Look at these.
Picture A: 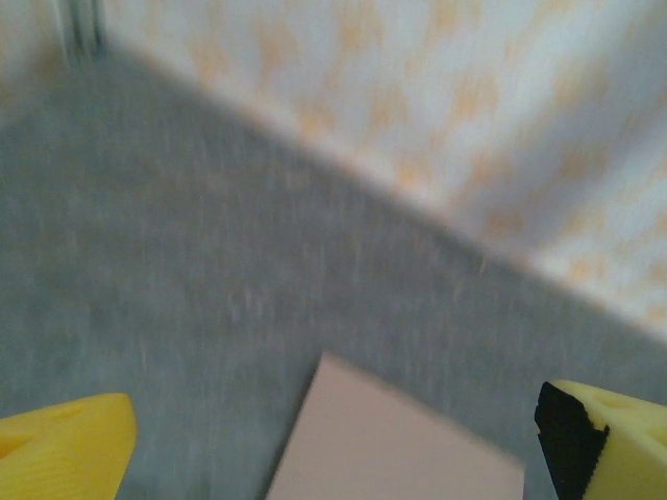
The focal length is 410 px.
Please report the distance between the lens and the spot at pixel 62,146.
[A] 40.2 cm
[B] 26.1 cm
A
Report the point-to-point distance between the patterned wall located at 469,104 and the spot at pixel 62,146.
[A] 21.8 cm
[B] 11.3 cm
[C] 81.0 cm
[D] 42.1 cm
D
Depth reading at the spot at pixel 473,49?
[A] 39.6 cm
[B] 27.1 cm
A
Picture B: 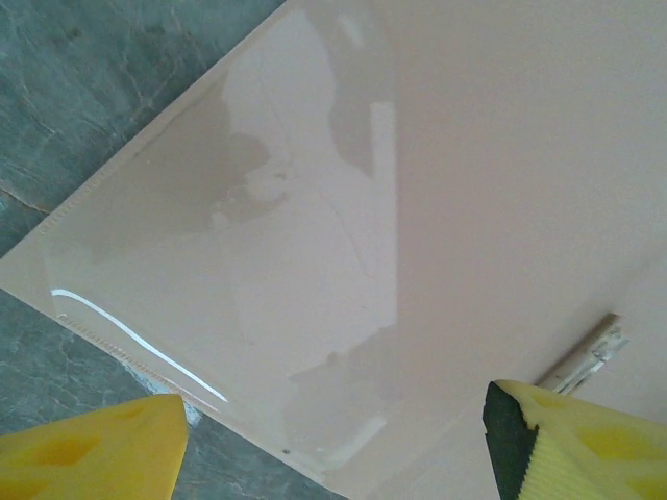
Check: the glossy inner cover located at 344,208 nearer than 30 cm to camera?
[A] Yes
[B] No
A
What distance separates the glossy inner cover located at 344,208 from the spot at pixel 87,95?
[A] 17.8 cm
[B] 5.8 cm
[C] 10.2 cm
C
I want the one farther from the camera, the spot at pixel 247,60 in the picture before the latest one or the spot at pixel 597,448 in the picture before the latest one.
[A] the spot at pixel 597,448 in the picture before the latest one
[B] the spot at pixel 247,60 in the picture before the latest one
B
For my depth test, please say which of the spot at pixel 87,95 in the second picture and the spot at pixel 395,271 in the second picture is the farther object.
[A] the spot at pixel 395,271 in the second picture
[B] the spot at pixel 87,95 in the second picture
A
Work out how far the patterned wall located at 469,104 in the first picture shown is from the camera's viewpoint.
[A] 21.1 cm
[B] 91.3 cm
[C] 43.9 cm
C
